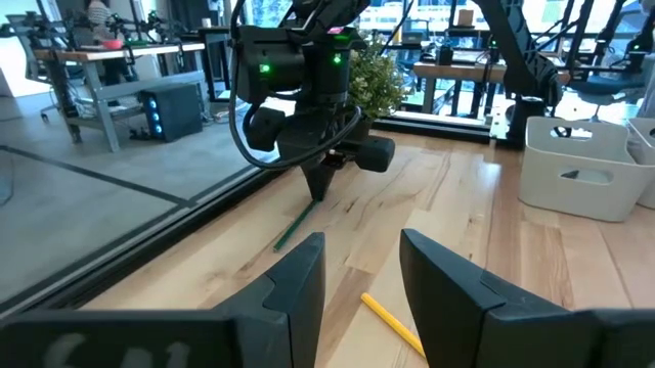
Operator: Depth reading at the spot at <67, 89>? Tell me briefly.
Robot: Somewhere near 329.3 cm.
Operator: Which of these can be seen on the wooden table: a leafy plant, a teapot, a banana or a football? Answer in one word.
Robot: Plant
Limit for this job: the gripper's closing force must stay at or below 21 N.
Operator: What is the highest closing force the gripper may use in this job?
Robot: 21 N
Operator: What distance is there between the spot at <170, 117> and the teal-green stick at pixel <295, 225>? Tell me briefly.
Robot: Around 359.6 cm, point to point.
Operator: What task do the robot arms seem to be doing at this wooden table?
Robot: picking up coloured sticks
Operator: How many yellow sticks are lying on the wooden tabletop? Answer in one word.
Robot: One
Operator: what is distance of the teal-green stick at pixel <295, 225> to the camera
Tell me briefly.
Robot: Somewhere near 41.9 cm.
